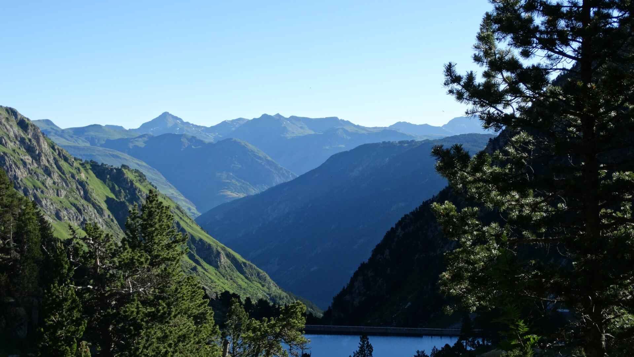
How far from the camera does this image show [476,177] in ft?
83.3

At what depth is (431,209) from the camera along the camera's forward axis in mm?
26328

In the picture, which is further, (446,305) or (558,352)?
(446,305)

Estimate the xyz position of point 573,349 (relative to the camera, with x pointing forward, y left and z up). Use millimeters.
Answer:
(21094, -9561, -6352)

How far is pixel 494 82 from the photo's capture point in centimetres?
2555

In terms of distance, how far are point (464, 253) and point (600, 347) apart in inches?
285

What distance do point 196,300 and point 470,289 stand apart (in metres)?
49.6

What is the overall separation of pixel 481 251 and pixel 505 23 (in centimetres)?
1012

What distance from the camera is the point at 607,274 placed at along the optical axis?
19344 millimetres

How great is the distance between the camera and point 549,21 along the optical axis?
24.1 m

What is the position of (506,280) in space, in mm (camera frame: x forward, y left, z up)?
(14992, -5004, -2688)

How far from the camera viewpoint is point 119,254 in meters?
53.3

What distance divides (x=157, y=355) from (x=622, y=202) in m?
44.7

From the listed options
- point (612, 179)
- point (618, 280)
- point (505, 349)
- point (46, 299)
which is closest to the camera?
point (505, 349)

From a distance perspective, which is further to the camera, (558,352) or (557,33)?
(557,33)

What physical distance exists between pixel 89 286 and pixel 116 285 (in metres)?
2.50

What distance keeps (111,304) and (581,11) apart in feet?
149

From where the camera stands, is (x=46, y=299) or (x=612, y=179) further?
(x=46, y=299)

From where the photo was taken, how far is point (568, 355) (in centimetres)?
2372

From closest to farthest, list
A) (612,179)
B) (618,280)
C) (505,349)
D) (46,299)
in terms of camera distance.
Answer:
(505,349) → (618,280) → (612,179) → (46,299)

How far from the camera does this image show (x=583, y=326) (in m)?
20.0

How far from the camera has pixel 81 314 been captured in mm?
51656

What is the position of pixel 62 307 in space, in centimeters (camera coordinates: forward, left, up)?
(4912, 2204, -1116)
